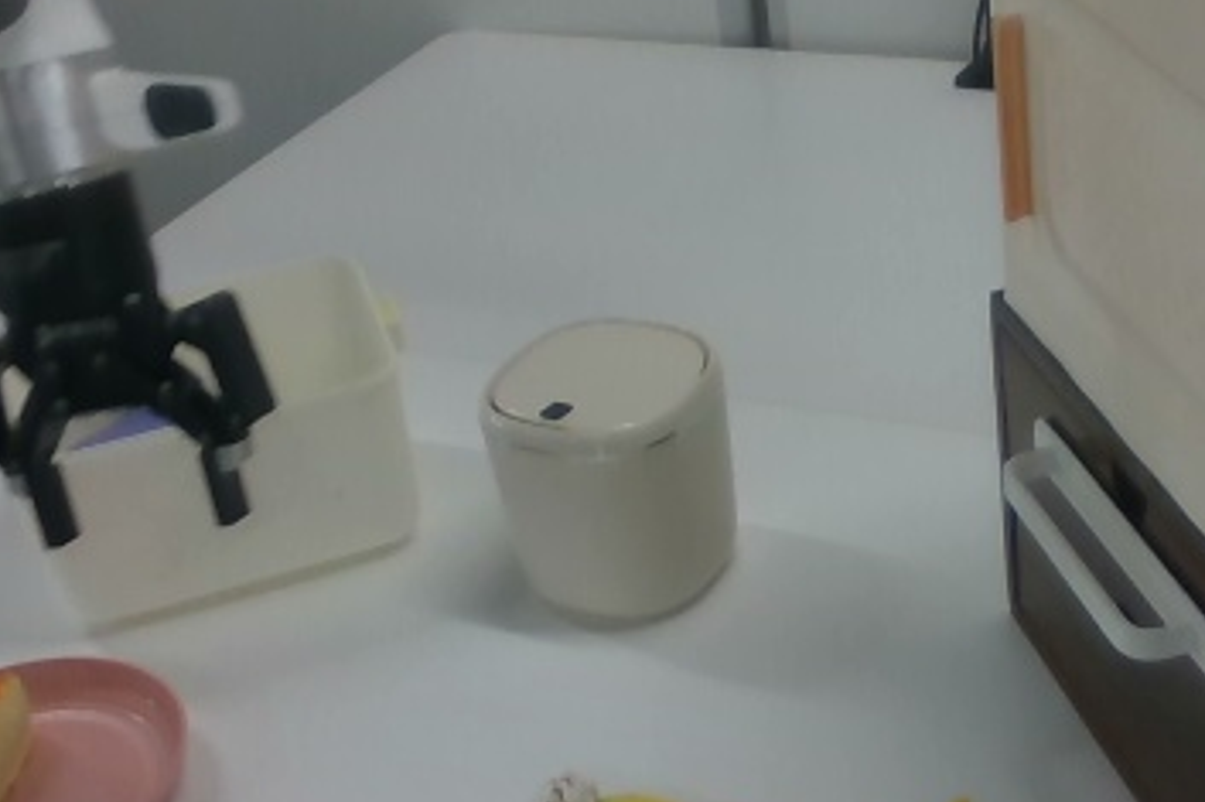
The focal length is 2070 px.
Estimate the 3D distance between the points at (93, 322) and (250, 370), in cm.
7.2
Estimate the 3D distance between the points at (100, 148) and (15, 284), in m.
0.07
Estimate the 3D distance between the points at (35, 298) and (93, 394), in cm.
5.7
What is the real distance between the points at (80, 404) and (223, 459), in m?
0.07
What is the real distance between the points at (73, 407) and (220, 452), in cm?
7.2
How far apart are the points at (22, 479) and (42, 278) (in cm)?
11.7
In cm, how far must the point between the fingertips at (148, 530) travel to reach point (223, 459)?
6.2
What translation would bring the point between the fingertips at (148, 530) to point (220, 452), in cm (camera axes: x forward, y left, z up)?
-3.2, -4.1, 3.6
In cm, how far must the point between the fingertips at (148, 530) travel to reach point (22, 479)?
6.4
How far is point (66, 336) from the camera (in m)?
0.94
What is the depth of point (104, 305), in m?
0.92
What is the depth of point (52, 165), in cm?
88.4
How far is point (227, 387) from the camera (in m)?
0.92
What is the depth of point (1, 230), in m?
0.90
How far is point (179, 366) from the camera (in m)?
0.95
